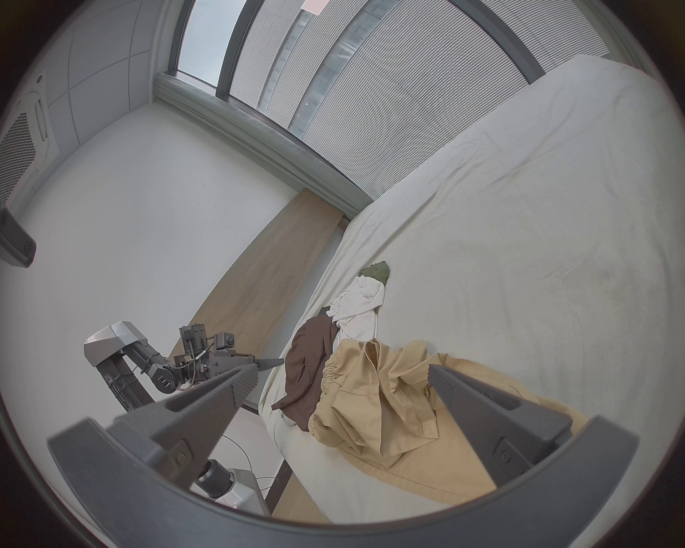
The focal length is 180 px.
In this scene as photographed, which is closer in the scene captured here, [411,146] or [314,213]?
[411,146]

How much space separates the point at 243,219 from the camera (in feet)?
3.690

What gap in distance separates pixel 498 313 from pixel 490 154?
530mm

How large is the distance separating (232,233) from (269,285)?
42.8 cm

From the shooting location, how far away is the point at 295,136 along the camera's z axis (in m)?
1.202

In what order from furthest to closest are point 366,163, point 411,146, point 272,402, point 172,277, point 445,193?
point 366,163 > point 411,146 > point 172,277 > point 272,402 > point 445,193

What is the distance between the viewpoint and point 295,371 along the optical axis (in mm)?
562

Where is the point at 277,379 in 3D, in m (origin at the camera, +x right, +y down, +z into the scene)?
(-0.288, 0.466, 0.737)

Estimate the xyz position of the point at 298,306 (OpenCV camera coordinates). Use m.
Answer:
(-0.257, 0.189, 1.075)

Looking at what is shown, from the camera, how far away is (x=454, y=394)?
2.45 inches

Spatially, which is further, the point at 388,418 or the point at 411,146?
the point at 411,146

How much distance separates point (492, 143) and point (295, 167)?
47.95 inches

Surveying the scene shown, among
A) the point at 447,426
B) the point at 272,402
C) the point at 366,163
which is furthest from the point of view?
the point at 366,163

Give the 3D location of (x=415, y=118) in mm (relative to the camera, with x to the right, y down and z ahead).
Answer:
(441, -931, 849)

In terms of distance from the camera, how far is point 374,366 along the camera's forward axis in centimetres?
27.1

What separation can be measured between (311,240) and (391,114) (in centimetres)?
97.0

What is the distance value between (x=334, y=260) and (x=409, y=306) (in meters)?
0.785

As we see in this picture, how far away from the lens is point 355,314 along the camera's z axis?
0.484m

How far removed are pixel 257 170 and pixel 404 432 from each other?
68.11 inches

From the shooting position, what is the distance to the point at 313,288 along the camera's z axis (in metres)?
1.178

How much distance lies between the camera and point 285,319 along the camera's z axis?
3.308 ft

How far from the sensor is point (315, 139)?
1.177 m
